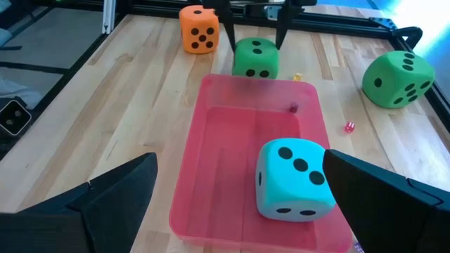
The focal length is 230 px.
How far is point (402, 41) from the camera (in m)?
0.574
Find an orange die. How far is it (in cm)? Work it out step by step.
Pixel: (199, 20)
Edge pixels: (181, 29), (218, 29)
Size in pixels = 218 - 181 = 37 px
True size ≈ 7.8 cm
Depth = focal length * true size / size in pixels = 230 * 7.8 / 37 = 48.5 cm
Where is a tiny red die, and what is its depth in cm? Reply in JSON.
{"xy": [349, 127], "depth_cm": 39.4}
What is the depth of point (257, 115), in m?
0.414
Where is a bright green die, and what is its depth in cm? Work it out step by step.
Pixel: (399, 76)
Edge pixels: (377, 58), (416, 98)
Size in pixels = sqrt((416 - 377)^2 + (98 - 58)^2) = 56 px
True size ≈ 10.3 cm
Depth = focal length * true size / size in pixels = 230 * 10.3 / 56 = 42.3 cm
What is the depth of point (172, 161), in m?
0.346
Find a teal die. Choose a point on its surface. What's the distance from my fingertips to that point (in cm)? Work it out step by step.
Where the fingertips would meet: at (246, 164), depth ≈ 10.9 cm
Teal die: at (294, 196), depth ≈ 23.7 cm
Forward = object depth - fingertip depth = 23.7 - 10.9 = 12.8 cm
Right of the fingertips ≈ 6.3 cm
Down from the fingertips ≈ 5.5 cm
Total distance = sqrt(forward^2 + right^2 + down^2) = sqrt(12.8^2 + 6.3^2 + 5.5^2) = 15.3 cm
